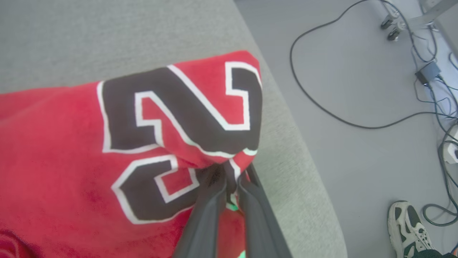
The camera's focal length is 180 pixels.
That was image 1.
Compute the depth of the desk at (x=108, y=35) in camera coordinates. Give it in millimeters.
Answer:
193 mm
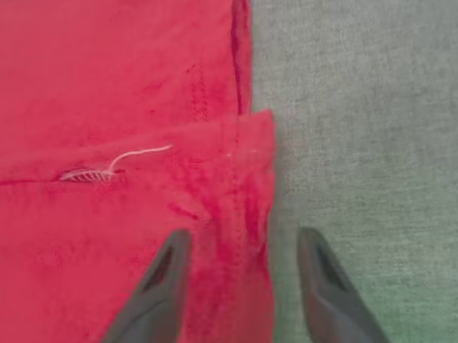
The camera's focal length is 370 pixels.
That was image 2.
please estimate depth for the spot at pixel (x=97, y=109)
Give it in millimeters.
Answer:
161 mm
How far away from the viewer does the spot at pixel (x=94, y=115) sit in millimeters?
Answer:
160 mm
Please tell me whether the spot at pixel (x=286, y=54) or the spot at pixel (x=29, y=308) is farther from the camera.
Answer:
The spot at pixel (x=286, y=54)
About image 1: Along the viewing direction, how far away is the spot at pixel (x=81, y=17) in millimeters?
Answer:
196 mm
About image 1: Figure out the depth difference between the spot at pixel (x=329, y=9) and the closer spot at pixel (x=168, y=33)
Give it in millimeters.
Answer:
460 mm
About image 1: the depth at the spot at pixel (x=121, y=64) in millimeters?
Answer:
184 mm
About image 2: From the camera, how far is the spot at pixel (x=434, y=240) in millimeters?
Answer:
113 mm
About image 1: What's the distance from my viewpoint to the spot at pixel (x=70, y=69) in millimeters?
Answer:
172 mm
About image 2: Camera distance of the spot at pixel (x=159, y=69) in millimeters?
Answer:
160 mm
